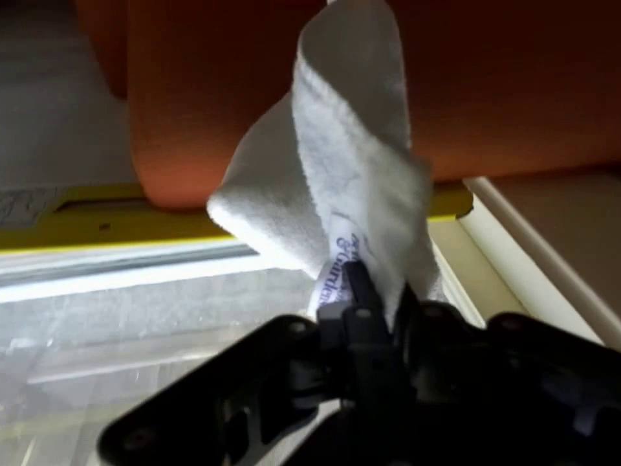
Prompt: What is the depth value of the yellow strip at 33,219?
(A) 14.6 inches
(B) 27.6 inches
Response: A

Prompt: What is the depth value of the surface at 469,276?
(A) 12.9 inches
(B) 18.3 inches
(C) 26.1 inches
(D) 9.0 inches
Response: B

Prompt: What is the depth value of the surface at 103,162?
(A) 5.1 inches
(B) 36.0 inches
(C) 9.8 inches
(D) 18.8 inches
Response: D

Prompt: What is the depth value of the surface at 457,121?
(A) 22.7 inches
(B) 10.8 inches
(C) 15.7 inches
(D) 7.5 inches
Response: C

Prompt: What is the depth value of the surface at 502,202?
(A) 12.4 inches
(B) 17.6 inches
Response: B

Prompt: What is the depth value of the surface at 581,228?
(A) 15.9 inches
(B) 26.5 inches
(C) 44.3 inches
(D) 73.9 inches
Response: A

